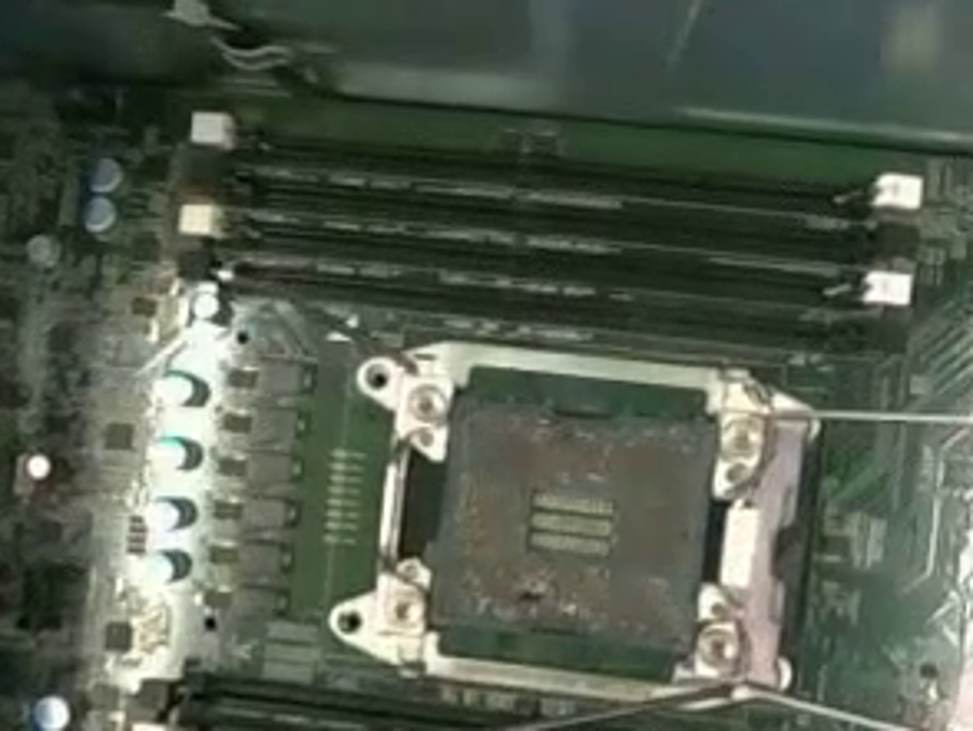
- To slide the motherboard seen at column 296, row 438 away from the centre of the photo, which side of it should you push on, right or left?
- right
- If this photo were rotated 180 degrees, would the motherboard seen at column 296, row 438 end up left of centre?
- no
